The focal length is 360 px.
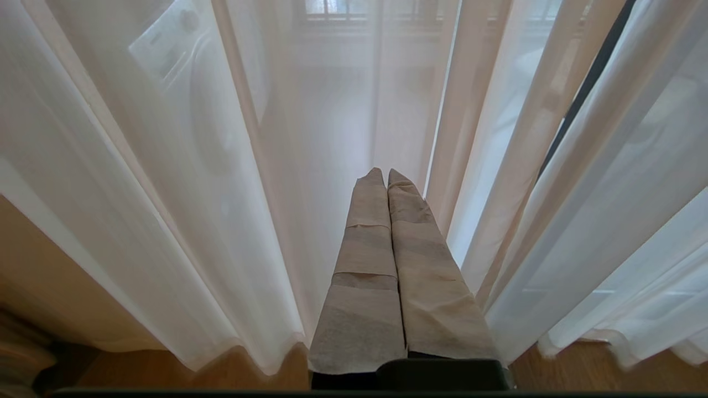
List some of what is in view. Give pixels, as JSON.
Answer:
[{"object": "sheers", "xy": [310, 139]}, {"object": "white appliance", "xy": [182, 50]}, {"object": "dark frame strip", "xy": [581, 94]}]

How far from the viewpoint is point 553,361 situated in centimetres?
112.1
